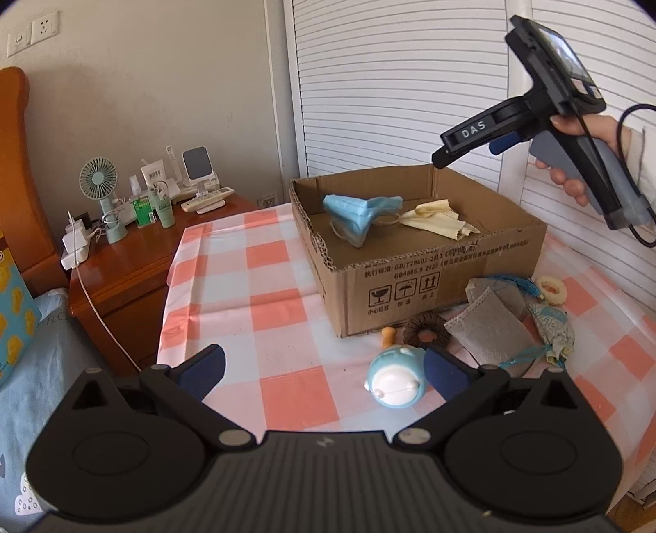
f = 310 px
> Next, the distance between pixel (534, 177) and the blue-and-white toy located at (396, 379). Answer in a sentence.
In the real scene, pixel (534, 177) and the blue-and-white toy located at (396, 379) are separated by 18.7 in, point to point.
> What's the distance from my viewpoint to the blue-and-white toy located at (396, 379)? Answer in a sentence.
The blue-and-white toy located at (396, 379) appears at a camera distance of 7.5 in.
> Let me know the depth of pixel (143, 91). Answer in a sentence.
From the viewpoint of this photo, pixel (143, 91) is 25.3 in away.
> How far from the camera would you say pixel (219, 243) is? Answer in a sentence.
Pixel (219, 243) is at a depth of 17.0 in.
